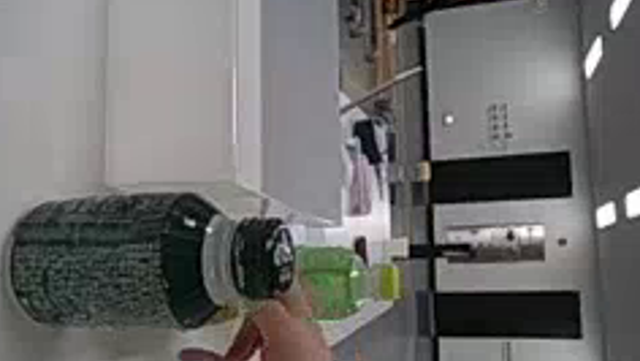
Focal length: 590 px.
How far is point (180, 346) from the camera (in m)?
0.44
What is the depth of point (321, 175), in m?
0.58
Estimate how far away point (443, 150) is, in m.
7.54
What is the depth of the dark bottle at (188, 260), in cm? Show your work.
Actual size ≈ 13.5 cm
Edge pixels: (9, 260), (294, 260)
Apparent size = 294 − 9 = 285 px
Distance from the camera = focal length × actual size / apparent size = 590 × 13.5 / 285 = 27.9 cm
